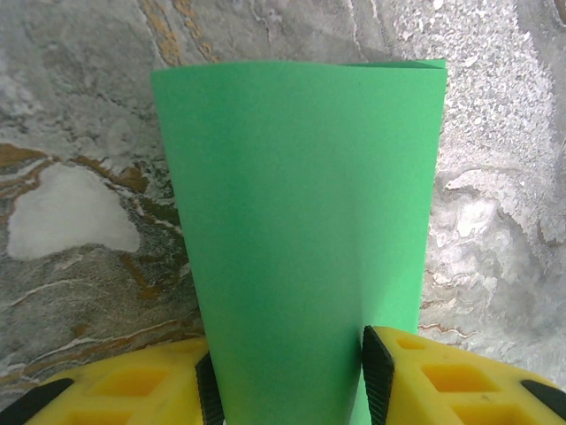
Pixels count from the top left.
Input: Estimate the real-world distance between the point at x=475, y=239 and the point at x=30, y=44. Give it in inches.
Output: 5.9
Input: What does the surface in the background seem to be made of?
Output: Stone or stone-look tile
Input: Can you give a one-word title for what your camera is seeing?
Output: Gripping
Input: how far away is the point at x=30, y=44 from the camera in this shot
Give it in inches.
Output: 2.1
Input: I'd like to know the distance between the point at x=470, y=27 and the point at x=106, y=290. Give it in inches.
Output: 4.7
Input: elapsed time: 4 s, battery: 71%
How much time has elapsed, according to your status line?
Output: 4 seconds
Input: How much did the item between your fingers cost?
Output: I can't tell from the photo.
Input: Find the distance between the paper at pixel x=301, y=196 and the camera. Give it in inches.
Output: 2.7
